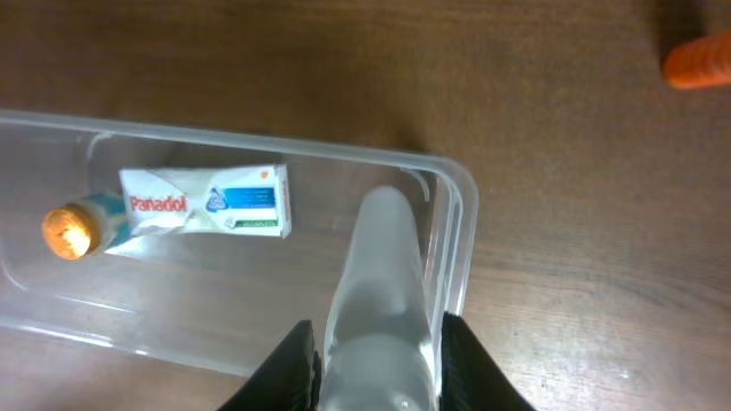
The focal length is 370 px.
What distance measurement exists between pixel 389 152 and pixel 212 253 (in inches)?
6.62

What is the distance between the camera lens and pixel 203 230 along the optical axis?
0.266 metres

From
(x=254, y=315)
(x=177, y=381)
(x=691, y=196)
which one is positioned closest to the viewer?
(x=691, y=196)

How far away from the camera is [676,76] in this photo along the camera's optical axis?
0.745 ft

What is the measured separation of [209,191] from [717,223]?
34.3cm

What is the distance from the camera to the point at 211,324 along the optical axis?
32.2 cm

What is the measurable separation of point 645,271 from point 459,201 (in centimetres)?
13.8

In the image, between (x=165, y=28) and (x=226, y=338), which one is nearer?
(x=165, y=28)

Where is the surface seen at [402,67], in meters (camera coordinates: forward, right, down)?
(0.256, 0.025, -0.095)

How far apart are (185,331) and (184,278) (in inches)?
1.99

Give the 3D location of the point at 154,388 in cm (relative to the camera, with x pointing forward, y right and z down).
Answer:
(34.7, -19.9, 17.3)

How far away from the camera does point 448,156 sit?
0.264 m

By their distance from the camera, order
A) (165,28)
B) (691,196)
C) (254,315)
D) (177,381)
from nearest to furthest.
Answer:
(691,196), (165,28), (254,315), (177,381)

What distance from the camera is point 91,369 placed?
35.3cm

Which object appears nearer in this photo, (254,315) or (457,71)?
(457,71)

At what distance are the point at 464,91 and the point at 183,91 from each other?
209mm

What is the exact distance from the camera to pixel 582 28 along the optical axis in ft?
0.774

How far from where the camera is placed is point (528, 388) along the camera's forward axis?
293 mm

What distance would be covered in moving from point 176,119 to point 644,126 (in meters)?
0.334

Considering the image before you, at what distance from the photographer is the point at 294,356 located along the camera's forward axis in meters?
0.074

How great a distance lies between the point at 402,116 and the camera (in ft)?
0.861

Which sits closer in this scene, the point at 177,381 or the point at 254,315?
the point at 254,315

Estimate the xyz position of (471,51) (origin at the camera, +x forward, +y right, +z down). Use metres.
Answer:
(0.247, 0.070, -0.103)
